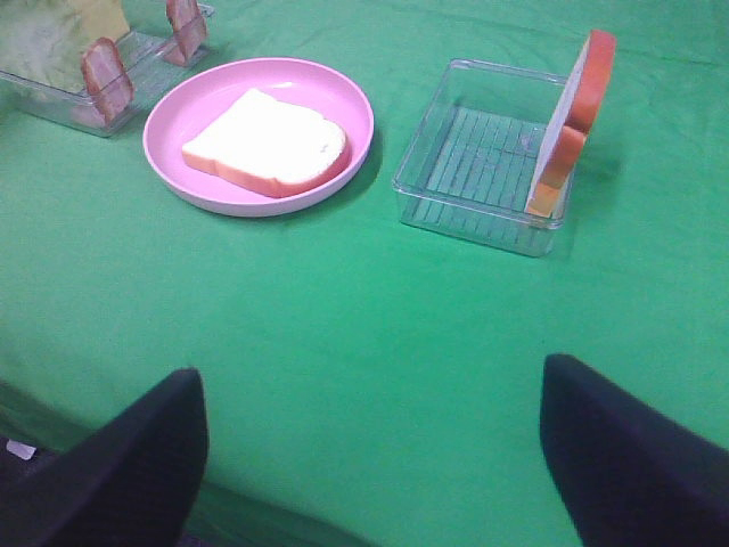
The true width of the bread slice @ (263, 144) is 12.7 centimeters.
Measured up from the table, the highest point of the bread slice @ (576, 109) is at 13.0 centimeters.
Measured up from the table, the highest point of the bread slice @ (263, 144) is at 3.3 centimeters.
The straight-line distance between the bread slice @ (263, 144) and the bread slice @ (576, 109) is 25.3 centimeters.
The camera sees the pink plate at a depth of 55.0 centimeters.
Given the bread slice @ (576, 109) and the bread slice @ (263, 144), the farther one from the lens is the bread slice @ (263, 144).
